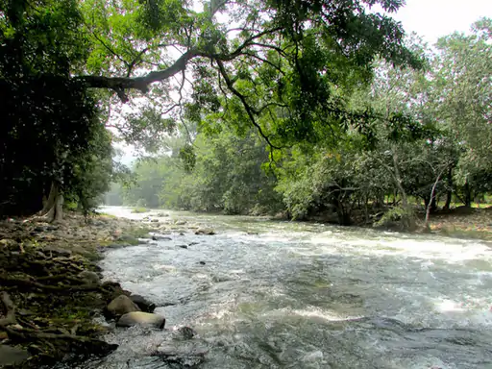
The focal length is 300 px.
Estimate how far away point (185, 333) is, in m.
4.004
